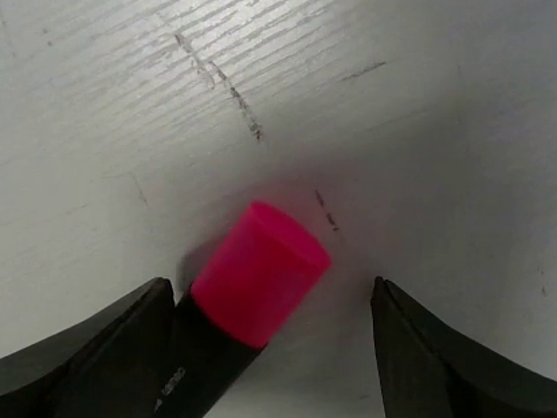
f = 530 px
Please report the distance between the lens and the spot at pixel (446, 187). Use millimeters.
136
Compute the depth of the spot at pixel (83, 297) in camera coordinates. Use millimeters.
165
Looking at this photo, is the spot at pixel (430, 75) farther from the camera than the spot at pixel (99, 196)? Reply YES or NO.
NO
